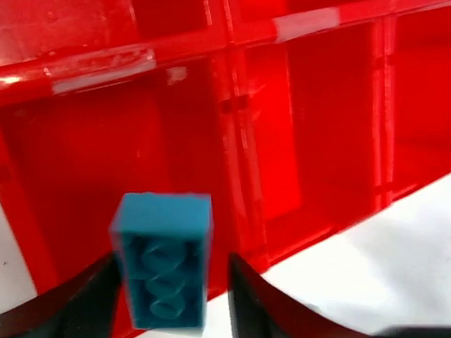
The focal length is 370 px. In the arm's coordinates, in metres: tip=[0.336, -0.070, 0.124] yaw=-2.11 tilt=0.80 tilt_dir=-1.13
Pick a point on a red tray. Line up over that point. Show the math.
Red tray: pixel (77, 147)
Going straight down, the gripper lands at: (172, 257)
Gap right in the picture ≈ -0.011 m
Gap up in the picture ≈ 0.038 m
Picture right, in the arm's axes = (cos(yaw), sin(yaw)) = (cos(-2.11), sin(-2.11)) = (-0.513, -0.858)
Picture up, in the arm's axes = (-sin(yaw), cos(yaw)) = (0.858, -0.513)
Move = gap right * picture right + gap up * picture up = -0.011 * (-0.513, -0.858) + 0.038 * (0.858, -0.513) = (0.038, -0.010) m
Target = tip + move = (0.336, -0.070) + (0.038, -0.010) = (0.374, -0.080) m
Distance to move = sqrt(0.038^2 + (-0.010)^2) = 0.039 m
Lined up before the move (within 0.02 m)? 0.039 >= 0.02, so no
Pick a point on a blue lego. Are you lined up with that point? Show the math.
Blue lego: pixel (163, 261)
Going straight down, the gripper lands at: (172, 257)
Gap right in the picture ≈ -0.008 m
Gap up in the picture ≈ 0.003 m
Picture right, in the arm's axes = (cos(yaw), sin(yaw)) = (cos(-2.11), sin(-2.11)) = (-0.513, -0.858)
Picture up, in the arm's axes = (-sin(yaw), cos(yaw)) = (0.858, -0.513)
Move = gap right * picture right + gap up * picture up = -0.008 * (-0.513, -0.858) + 0.003 * (0.858, -0.513) = (0.007, 0.005) m
Target = tip + move = (0.336, -0.070) + (0.007, 0.005) = (0.343, -0.065) m
Distance to move = sqrt(0.007^2 + 0.005^2) = 0.009 m
Lined up (within 0.02 m)? 0.009 < 0.02, so yes
